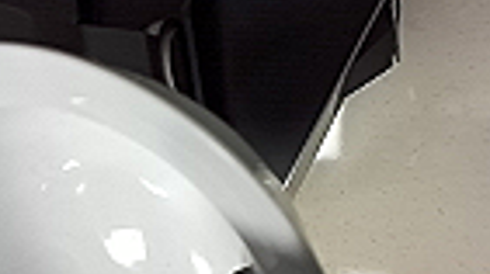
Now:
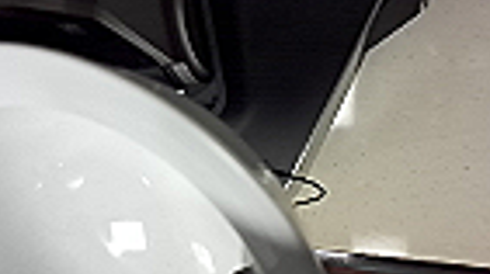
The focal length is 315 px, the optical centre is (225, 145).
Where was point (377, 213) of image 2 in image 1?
[355, 251]
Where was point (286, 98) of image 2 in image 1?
[265, 141]
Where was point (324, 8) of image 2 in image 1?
[303, 60]
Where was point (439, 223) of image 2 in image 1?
[416, 265]
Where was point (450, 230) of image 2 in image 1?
[426, 272]
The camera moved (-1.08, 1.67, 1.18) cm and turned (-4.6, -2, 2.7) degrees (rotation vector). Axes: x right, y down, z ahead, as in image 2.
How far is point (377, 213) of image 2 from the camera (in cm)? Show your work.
In image 1: (355, 251)
Lens distortion: small
With the camera's turn undone = (355, 251) rotated by (4.6, 2, -2.7) degrees = (369, 219)
Disparity in x = 369 − 377 = -8 px, too small to triangulate
Depth ≈ 70.4 cm
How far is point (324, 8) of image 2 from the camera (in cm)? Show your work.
In image 1: (303, 60)
Lens distortion: small
With the camera's turn undone = (303, 60) rotated by (4.6, 2, -2.7) degrees = (312, 27)
Disparity in y = 27 − 8 = 19 px
Pixels from centre = 27 − 145 = -118 px
Depth = (focal length × move down − pixels from centre × move ahead) ÷ disparity = (315 × 1.67 − (-118) × 1.18) ÷ 19 = (526.05 − (-139.24)) ÷ 19 = 665.29 ÷ 19 = 35.0 cm
